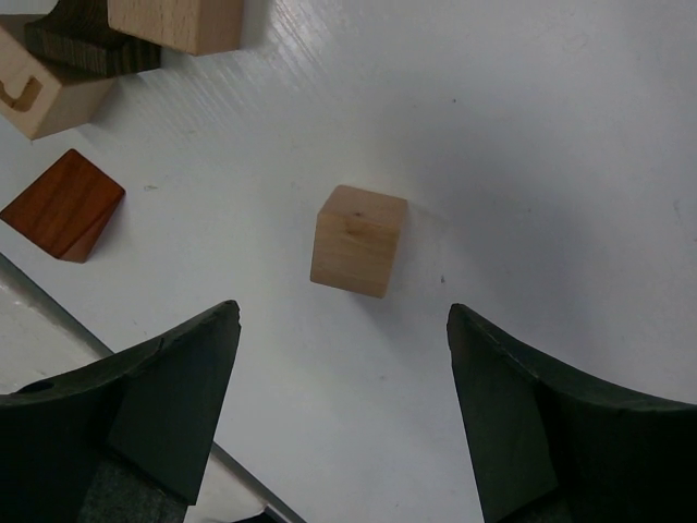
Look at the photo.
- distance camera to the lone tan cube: 15.2cm
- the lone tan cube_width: 3.0cm
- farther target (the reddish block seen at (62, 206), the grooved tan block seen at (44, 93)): the reddish block
